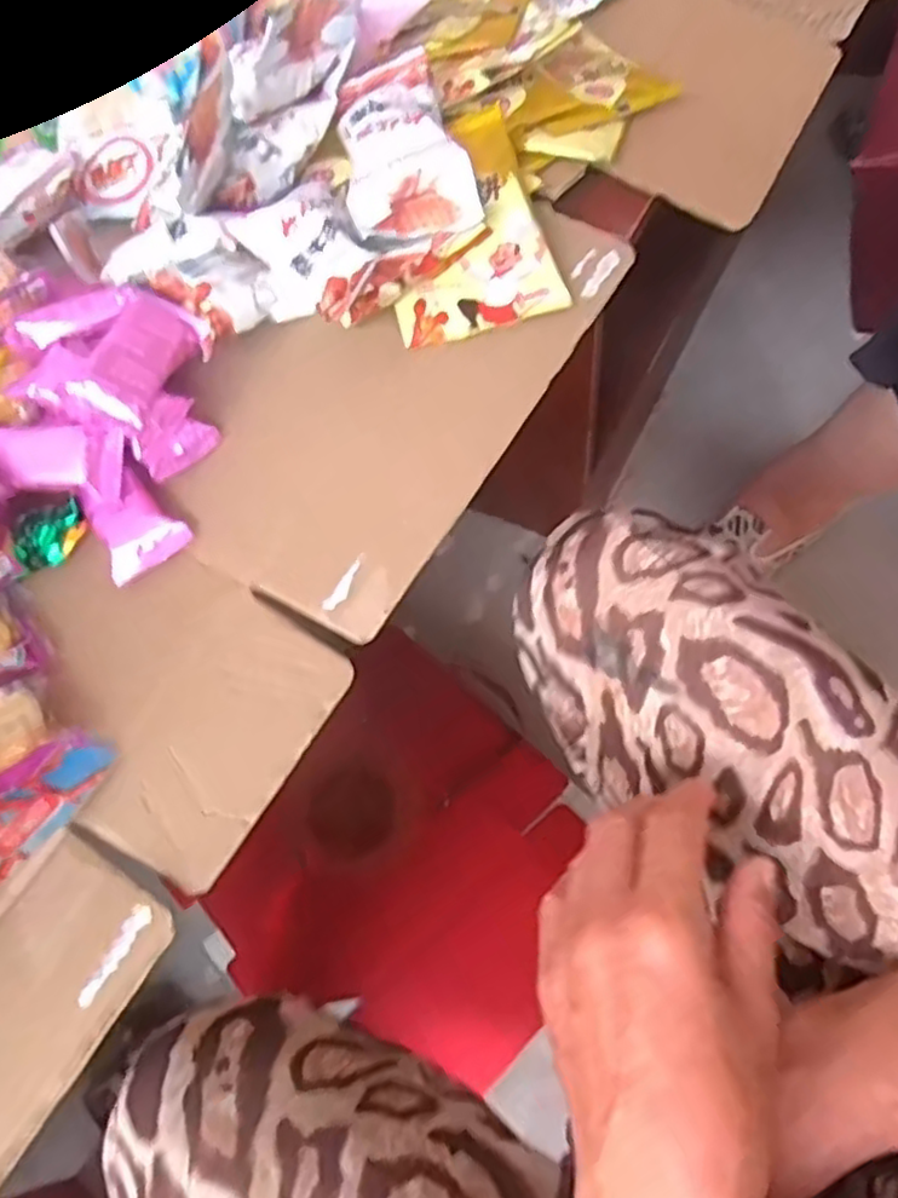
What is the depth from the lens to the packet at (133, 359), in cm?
43.5
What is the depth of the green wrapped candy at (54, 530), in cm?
42.8
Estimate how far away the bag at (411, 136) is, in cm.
49.5
